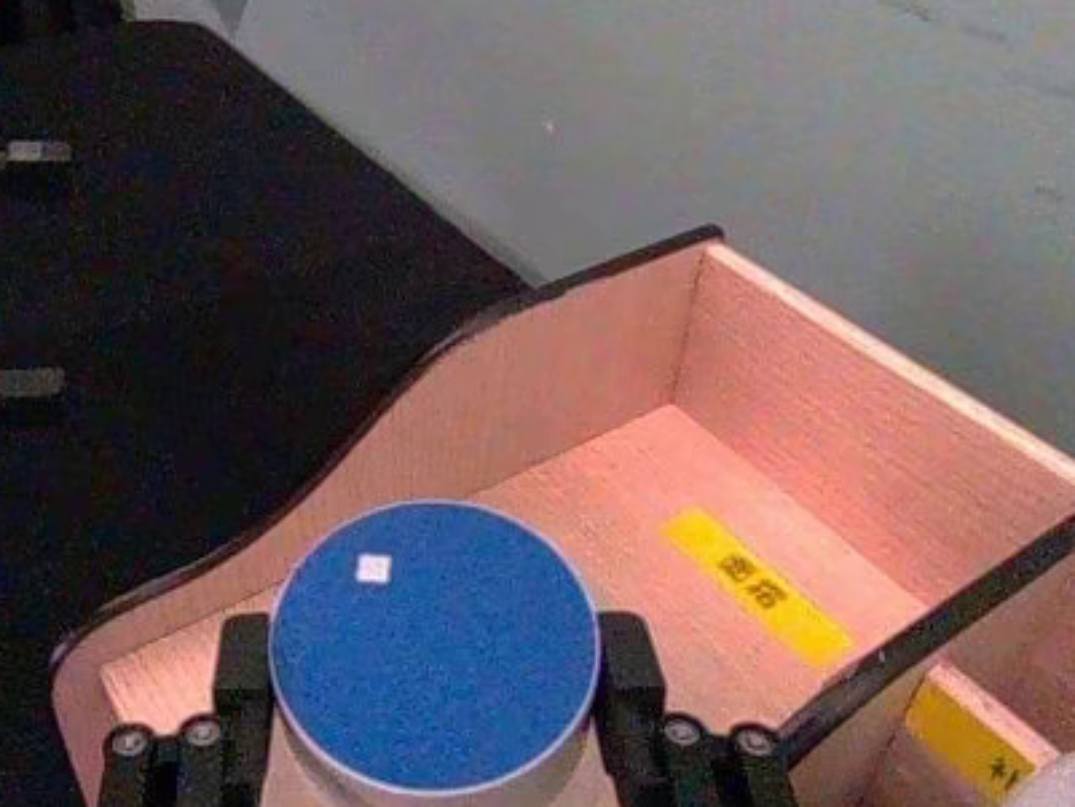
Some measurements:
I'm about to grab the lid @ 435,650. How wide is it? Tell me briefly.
Measured across, the lid @ 435,650 comes to 0.046m.
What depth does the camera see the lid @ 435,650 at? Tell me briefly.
From where the picture was taken, the lid @ 435,650 is about 0.148m away.
